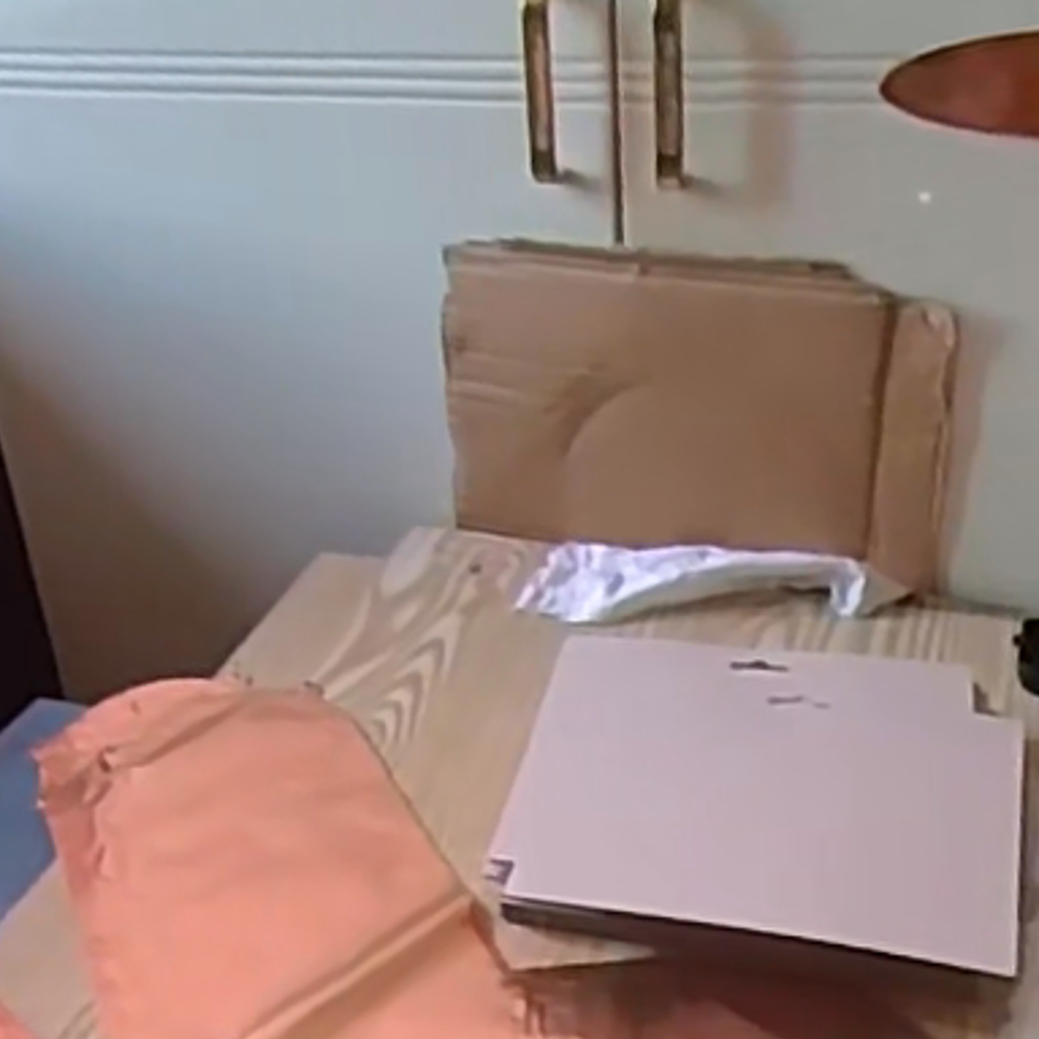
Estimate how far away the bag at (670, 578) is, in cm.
84.4
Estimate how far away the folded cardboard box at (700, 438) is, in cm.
84.6
